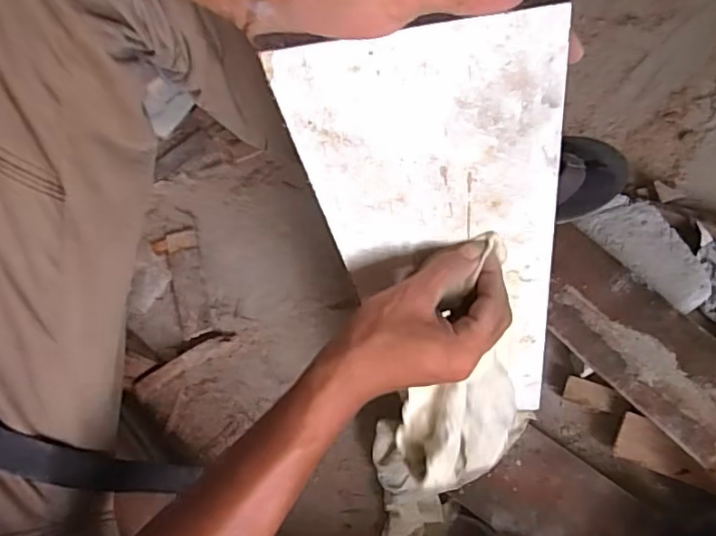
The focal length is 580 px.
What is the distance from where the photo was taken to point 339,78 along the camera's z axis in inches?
11.85

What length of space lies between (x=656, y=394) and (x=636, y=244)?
0.19 metres

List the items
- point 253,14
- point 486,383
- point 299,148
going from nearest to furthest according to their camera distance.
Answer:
point 253,14 → point 299,148 → point 486,383

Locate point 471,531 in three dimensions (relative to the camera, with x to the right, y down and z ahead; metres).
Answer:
(0.129, 0.299, 0.624)

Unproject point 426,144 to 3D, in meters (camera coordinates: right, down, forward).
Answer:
(0.042, -0.070, 0.334)

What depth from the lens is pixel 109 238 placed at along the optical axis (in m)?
0.42

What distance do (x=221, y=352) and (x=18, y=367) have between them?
382mm

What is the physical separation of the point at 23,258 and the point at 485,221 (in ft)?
0.93

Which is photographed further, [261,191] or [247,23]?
[261,191]

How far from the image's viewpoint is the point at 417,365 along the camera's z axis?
14.18 inches

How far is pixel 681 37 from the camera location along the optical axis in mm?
848

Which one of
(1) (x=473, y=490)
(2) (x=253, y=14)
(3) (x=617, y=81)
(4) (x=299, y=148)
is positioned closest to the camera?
(2) (x=253, y=14)

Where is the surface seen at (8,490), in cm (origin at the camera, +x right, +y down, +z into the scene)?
(-20.7, 13.8, 39.6)

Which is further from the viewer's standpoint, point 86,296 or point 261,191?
point 261,191

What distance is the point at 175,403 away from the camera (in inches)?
30.00

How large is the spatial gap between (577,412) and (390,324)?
406mm

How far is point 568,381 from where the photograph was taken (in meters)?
0.65

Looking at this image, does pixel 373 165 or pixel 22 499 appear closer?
pixel 373 165

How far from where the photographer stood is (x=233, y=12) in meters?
0.30

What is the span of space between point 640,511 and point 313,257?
1.702 feet

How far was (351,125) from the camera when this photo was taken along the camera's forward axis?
323 millimetres

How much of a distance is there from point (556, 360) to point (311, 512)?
0.34 metres

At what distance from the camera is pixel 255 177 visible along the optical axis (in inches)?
34.88
